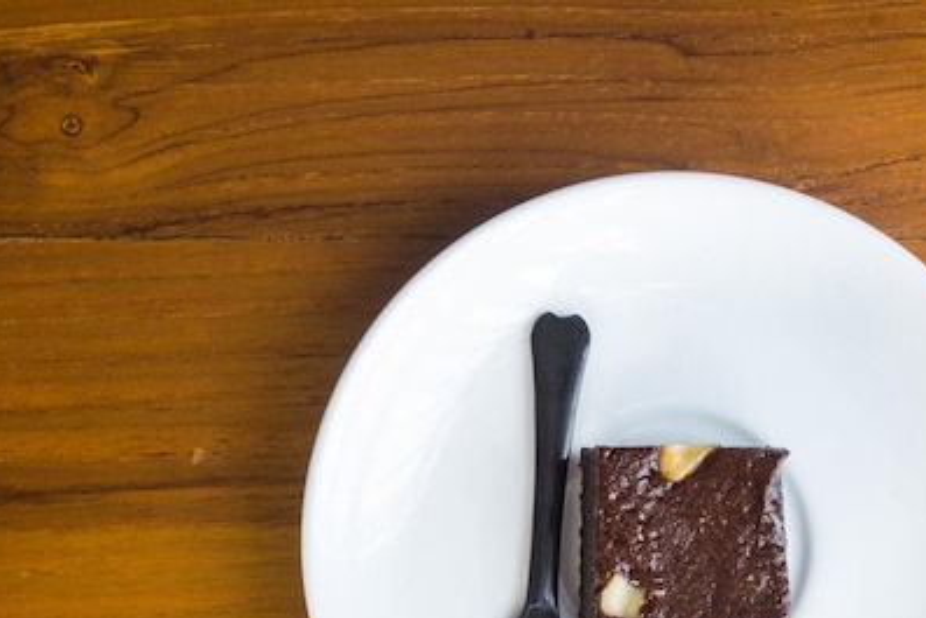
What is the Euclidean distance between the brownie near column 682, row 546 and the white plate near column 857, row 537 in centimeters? 3.7cm
